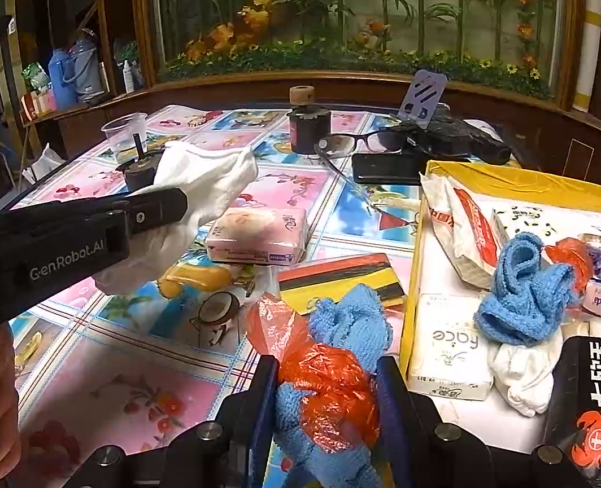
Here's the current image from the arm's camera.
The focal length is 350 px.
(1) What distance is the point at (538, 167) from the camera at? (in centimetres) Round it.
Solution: Approximately 44 centimetres.
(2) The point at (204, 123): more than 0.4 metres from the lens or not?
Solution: Yes.
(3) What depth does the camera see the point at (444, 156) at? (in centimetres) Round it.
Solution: Approximately 43 centimetres.
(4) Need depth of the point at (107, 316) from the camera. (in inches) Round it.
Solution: Approximately 10 inches.
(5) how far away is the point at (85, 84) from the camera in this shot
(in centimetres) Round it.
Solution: Approximately 145 centimetres.
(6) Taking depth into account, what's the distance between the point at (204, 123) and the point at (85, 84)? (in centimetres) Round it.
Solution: Approximately 138 centimetres.
